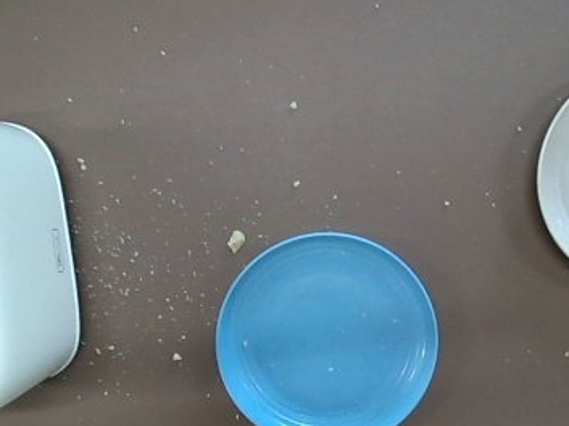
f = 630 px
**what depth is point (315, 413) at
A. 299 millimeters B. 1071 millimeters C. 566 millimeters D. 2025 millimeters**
C.

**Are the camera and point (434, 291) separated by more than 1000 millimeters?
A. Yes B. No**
B.

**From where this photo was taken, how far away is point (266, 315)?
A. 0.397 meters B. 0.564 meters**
B.

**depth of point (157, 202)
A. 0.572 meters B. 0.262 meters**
A.

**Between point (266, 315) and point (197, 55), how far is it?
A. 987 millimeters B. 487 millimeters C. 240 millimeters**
C.

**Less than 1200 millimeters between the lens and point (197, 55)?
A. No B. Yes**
B.

